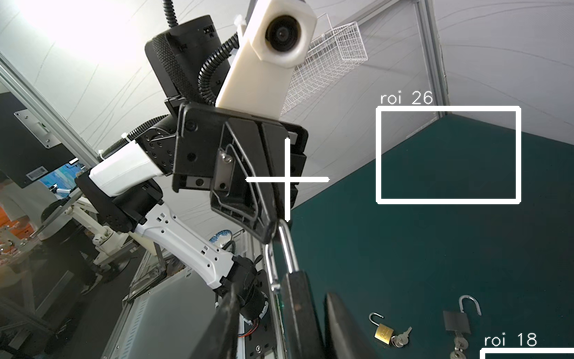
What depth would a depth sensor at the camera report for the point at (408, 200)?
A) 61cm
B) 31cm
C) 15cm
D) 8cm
A
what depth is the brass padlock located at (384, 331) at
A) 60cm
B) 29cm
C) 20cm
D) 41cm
D
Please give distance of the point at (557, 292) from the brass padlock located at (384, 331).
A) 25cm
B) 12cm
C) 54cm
A
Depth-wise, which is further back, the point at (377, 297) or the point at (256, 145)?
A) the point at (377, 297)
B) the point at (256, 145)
A
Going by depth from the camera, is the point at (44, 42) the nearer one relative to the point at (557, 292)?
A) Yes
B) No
B
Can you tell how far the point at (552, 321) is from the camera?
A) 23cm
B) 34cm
B
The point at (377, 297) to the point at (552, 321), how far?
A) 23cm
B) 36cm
A
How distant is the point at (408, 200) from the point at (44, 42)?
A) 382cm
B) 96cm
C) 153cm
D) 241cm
B
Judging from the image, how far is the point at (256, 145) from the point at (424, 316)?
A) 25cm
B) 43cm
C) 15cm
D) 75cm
B
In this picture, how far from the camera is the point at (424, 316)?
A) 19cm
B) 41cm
B
